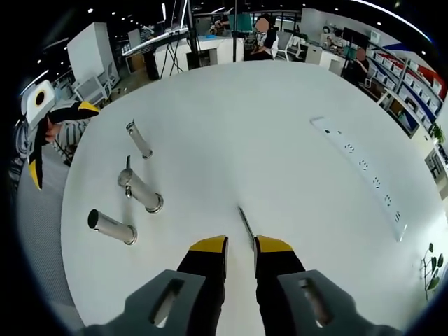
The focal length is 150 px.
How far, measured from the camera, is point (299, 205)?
0.163 meters

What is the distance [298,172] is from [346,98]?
457mm

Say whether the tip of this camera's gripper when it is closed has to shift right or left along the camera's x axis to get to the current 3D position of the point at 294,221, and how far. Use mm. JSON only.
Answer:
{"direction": "right", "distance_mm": 65}

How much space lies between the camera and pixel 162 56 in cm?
127.0

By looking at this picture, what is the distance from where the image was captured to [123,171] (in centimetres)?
11.2

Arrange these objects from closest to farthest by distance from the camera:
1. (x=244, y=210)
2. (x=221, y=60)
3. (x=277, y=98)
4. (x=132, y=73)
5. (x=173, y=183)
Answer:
(x=244, y=210) < (x=173, y=183) < (x=277, y=98) < (x=221, y=60) < (x=132, y=73)

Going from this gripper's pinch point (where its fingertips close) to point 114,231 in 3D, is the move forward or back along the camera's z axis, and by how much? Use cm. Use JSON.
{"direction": "back", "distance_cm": 2.1}

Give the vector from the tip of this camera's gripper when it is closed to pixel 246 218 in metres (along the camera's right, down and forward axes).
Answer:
(0.011, -0.011, 0.031)

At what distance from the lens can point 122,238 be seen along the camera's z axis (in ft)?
0.381

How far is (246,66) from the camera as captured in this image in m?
0.458

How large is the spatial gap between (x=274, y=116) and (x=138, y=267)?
0.319 m

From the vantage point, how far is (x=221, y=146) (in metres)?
0.216

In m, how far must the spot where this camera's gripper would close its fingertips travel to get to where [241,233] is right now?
0.022

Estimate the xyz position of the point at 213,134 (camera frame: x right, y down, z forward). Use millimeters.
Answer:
(-32, -59, 231)

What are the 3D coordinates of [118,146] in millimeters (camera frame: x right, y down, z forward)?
(-230, -50, 226)

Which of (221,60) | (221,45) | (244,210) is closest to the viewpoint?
(244,210)

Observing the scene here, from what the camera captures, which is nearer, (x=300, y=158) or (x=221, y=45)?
(x=300, y=158)

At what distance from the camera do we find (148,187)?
0.452 ft

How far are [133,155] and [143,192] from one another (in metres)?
0.127

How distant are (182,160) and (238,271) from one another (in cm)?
15.9

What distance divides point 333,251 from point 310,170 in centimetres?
11.6

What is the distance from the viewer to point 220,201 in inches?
6.61

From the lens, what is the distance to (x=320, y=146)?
21.8 centimetres

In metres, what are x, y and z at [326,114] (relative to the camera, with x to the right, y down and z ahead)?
(0.214, -0.131, 0.276)

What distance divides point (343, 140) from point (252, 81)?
0.950ft

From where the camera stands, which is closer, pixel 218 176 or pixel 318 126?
pixel 218 176

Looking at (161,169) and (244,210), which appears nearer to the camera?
(244,210)
